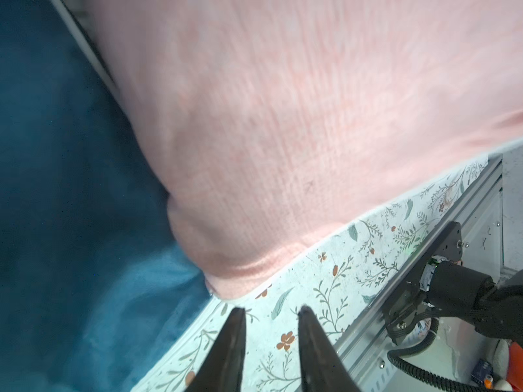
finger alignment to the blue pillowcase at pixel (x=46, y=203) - 0.106 m left, 0.040 m up.
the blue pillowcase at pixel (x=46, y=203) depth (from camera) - 0.099 m.
